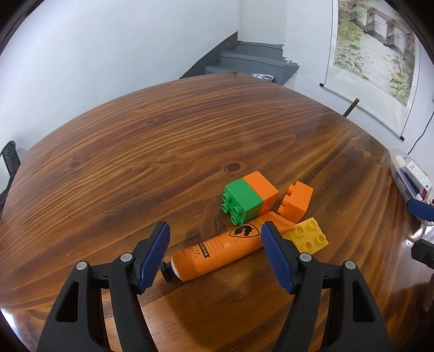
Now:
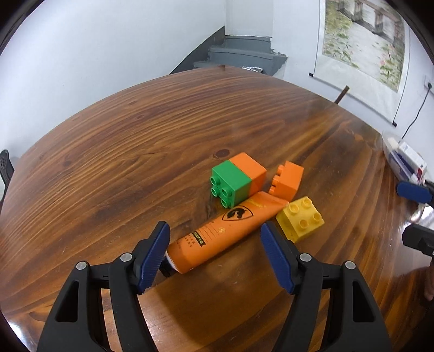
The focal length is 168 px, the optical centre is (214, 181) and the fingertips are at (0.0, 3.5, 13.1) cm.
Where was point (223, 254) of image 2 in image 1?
[228, 268]
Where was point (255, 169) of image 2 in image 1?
[267, 190]
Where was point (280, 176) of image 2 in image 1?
[290, 196]
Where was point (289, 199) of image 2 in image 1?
[297, 221]
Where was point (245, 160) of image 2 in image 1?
[258, 180]
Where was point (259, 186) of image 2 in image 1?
[269, 207]
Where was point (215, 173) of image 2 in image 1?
[227, 190]
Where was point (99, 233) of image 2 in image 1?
[106, 240]
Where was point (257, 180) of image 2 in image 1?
[268, 201]
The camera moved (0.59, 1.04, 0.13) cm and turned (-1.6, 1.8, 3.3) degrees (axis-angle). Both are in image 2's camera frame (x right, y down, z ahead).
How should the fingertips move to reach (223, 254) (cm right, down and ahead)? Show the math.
Match in image 1: (228, 268)
Lens distortion: too large to triangulate
Depth by eye ≈ 12.5 cm
Right of the camera ≈ 0.7 cm
Down from the camera ≈ 5.8 cm
Offset = (right, down, depth) - fingertips = (0.7, 5.8, 12.5) - (0.0, 3.5, 13.1) = (0.7, 2.3, -0.6) cm
If I closed now, would that point be between the fingertips? no
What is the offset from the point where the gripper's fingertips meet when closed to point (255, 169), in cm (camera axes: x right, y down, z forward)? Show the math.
Match in image 1: (267, 190)
Lens distortion: small
With the camera's turn undone = (267, 190) rotated by (1.6, -1.8, -3.3) degrees = (262, 182)
Shift in y = 182 - 169 = 13 px
Pixels from centre = 182 - 181 = 1 px
Depth = (focal length × move down - pixels from centre × move ahead) / shift = (168 × 1.04 - 1 × 0.13) / 13 = (174.72 - 0.13) / 13 = 174.59 / 13 = 13.4 cm
Right of the camera = (x - centre x) × depth / focal length = (255 - 214) × 13.4 / 168 = 3.3 cm
Down from the camera = (y - centre y) × depth / focal length = (169 - 181) × 13.4 / 168 = -1.0 cm
Offset = (right, down, depth) - fingertips = (3.3, -1.0, 13.4) - (0.0, 3.5, 13.1) = (3.3, -4.5, 0.3) cm
If I closed now, would that point be between the fingertips? no
